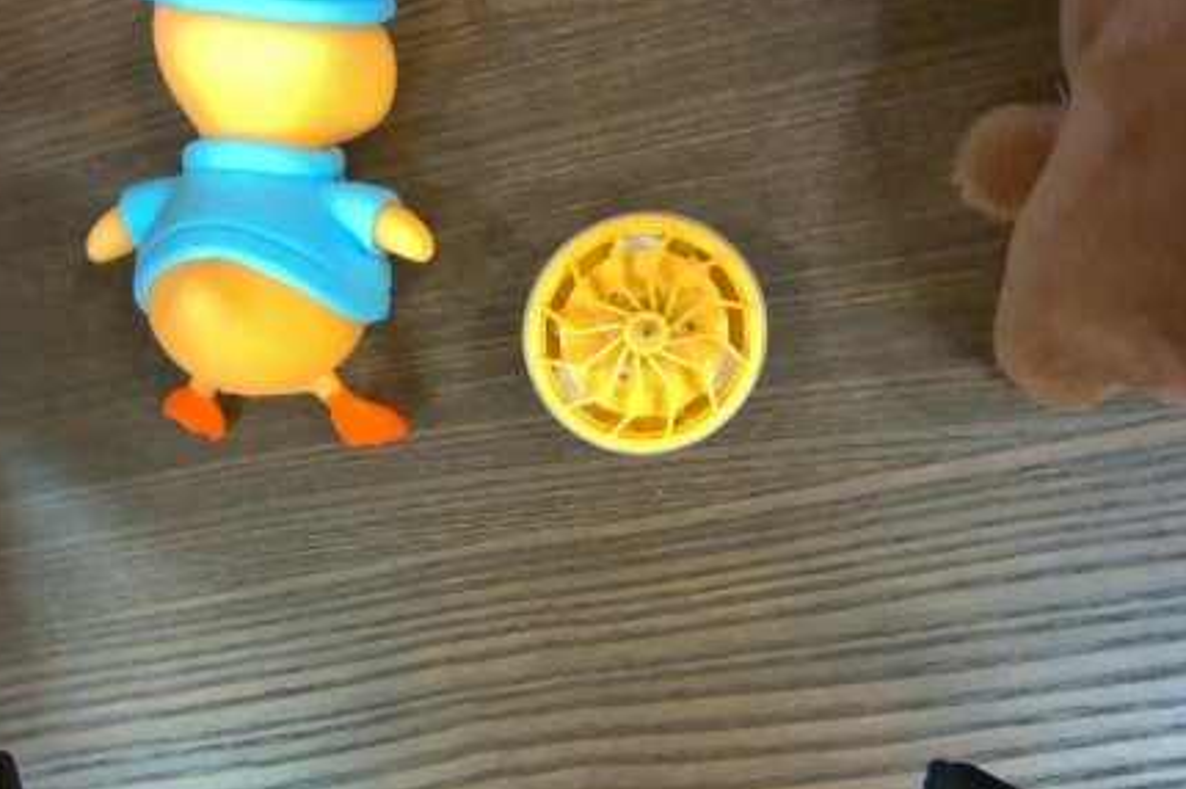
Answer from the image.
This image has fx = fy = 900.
Suppose the lens faces north horizontally: is the brown plush toy at pixel [1181, 186] more to the east or west of the image centre? -> East.
Which way would a fan aimed from the brown plush toy at pixel [1181, 186] at the duck at pixel [260, 238] push the air, right or left as seen by the camera? -> Left.
In a horizontally flipped copy of this image, which side of the yellow disc at pixel [646, 310] would the duck at pixel [260, 238] be on, right or left? -> Right.
